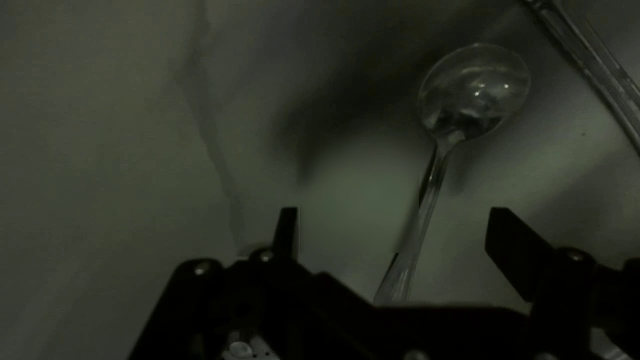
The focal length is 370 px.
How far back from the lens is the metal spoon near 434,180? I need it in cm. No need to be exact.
18 cm
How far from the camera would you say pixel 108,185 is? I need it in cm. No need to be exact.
18 cm
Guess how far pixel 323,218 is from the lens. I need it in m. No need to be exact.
0.19 m
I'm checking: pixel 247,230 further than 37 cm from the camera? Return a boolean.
False
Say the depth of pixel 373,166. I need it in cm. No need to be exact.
18 cm
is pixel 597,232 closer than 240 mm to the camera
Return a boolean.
True
